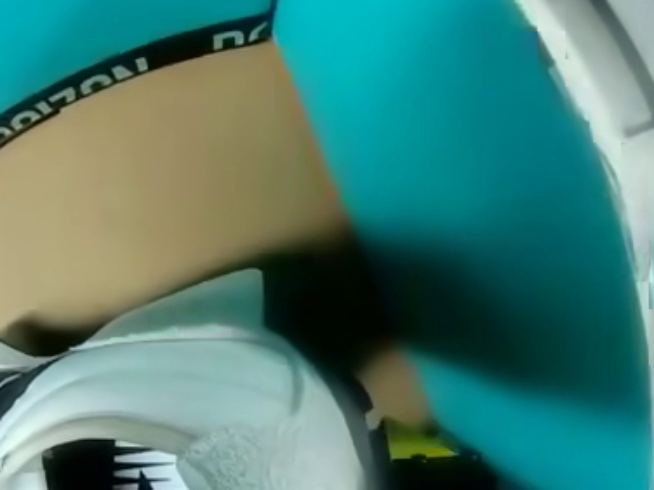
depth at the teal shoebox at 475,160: 94mm
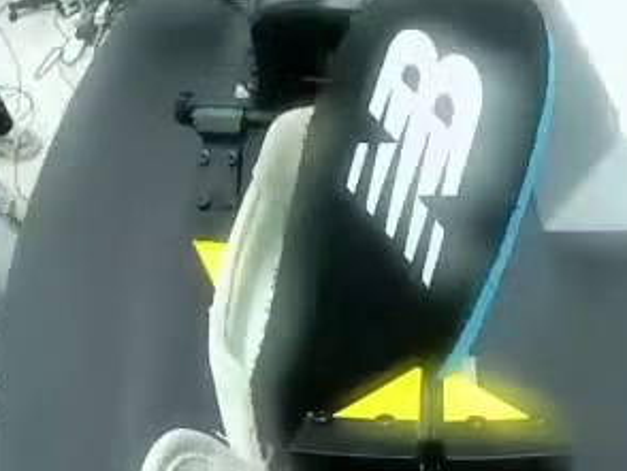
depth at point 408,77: 97mm
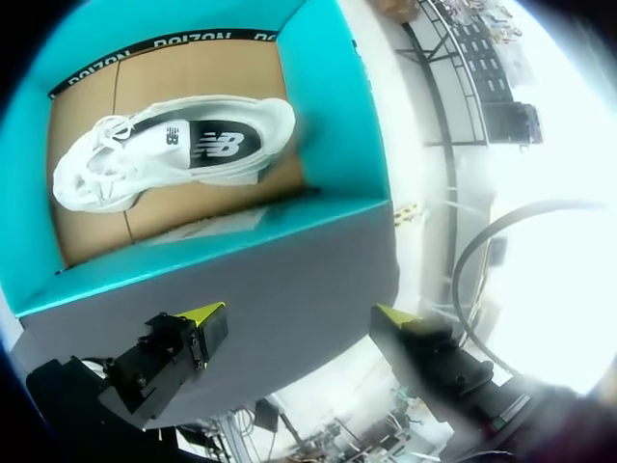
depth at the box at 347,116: 178mm
